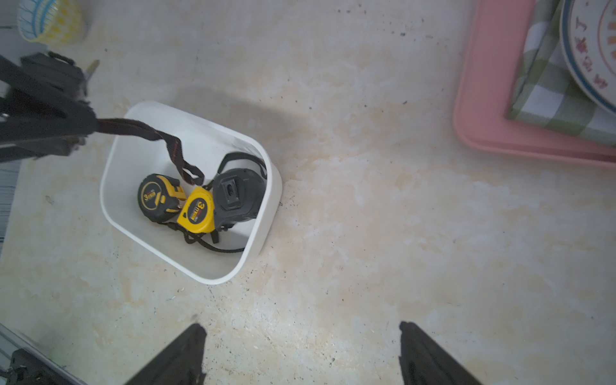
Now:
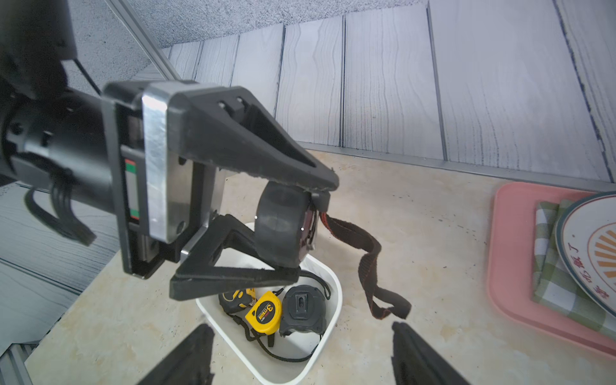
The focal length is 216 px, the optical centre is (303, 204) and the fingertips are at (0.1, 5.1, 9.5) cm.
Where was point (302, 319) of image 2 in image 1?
[235, 208]
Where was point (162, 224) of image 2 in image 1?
out of view
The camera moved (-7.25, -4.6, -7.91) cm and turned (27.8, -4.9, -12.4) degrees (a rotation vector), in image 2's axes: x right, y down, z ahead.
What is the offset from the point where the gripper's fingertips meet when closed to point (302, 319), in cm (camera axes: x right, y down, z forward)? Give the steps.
Same point in image 1: (235, 208)
Lens distortion: small
Corrected for the turn = (235, 208) rotated by (-27.8, 4.9, 12.4) degrees = (237, 305)
Parallax in x = 237 − 302 = -65 px
Pixels from centre = 237 − 303 = -66 px
Depth = (focal length × move right − pixels from centre × move ahead) / parallax = (216 × (-7.25) − (-66) × (-7.91)) / (-65) = (-1566 − 522.06) / (-65) = -2088.06 / (-65) = 32.1 cm
Right of the camera ≈ -0.2 cm
Down from the camera ≈ 16.0 cm
Offset = (right, down, depth) − fingertips = (-0.2, 16.0, 32.1) − (0.1, 5.1, 9.5) = (-0.3, 10.9, 22.6) cm
Between the fingers? no
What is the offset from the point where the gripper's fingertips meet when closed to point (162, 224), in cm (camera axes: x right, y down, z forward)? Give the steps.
Same point in image 1: out of view, so can't triangulate
Depth by eye ≈ 10.7 cm
Right of the camera = (x − centre x) × depth / focal length = (162 − 303) × 10.7 / 216 = -7.0 cm
Down from the camera = (y − centre y) × depth / focal length = (224 − 204) × 10.7 / 216 = 1.0 cm
Offset = (right, down, depth) − fingertips = (-7.0, 1.0, 10.7) − (0.1, 5.1, 9.5) = (-7.1, -4.1, 1.2) cm
Between the fingers? no
